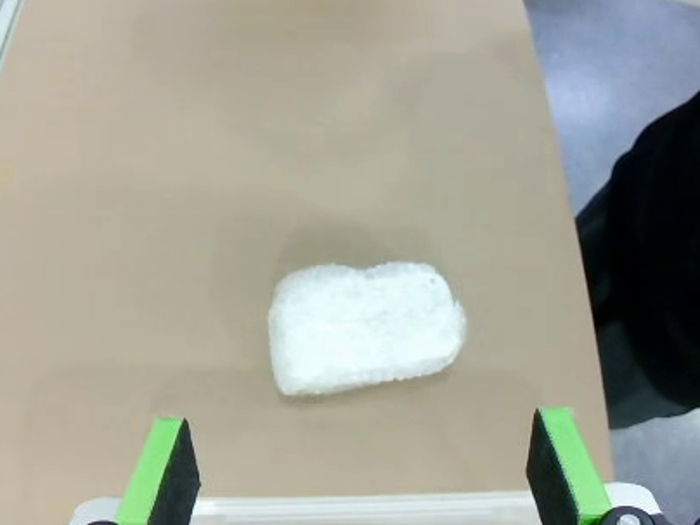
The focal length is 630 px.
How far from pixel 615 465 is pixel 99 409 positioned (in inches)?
54.04

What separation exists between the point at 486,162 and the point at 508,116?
0.223 feet

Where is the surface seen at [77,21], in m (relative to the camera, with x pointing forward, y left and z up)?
(0.616, 0.300, 0.263)

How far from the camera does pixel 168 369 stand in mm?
498

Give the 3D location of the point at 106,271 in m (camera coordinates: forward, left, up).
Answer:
(0.521, 0.211, -0.008)

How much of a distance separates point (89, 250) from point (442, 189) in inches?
13.07

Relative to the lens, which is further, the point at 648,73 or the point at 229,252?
the point at 648,73

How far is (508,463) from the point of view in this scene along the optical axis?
1.673 ft

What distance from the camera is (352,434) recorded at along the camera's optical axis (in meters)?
0.50

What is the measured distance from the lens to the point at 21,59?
589 millimetres

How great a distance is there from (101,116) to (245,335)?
0.26 meters

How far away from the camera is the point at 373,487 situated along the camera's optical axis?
0.49 metres

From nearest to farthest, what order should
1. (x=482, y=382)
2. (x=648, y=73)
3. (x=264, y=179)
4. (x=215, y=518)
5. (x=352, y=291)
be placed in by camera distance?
(x=215, y=518) < (x=352, y=291) < (x=482, y=382) < (x=264, y=179) < (x=648, y=73)

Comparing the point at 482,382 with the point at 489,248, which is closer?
the point at 482,382

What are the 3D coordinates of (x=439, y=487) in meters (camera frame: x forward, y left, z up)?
(0.495, -0.073, -0.185)

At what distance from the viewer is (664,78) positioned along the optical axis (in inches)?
78.88

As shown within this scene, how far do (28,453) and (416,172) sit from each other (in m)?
0.43

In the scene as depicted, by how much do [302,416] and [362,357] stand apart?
0.08 meters

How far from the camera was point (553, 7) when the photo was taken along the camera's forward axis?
201.7cm

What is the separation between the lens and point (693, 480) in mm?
1476

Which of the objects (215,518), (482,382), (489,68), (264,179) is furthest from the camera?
(489,68)

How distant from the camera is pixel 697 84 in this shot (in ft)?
6.69
